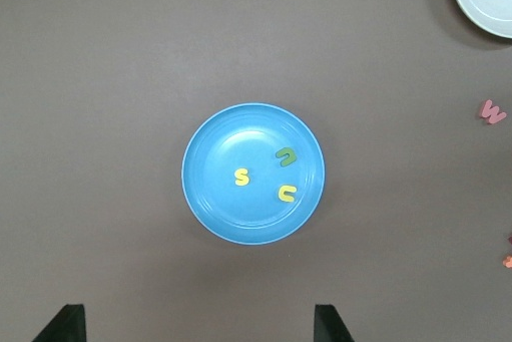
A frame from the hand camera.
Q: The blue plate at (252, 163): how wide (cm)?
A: It's about 19.5 centimetres across.
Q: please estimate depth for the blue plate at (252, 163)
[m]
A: Somewhere near 0.551 metres.
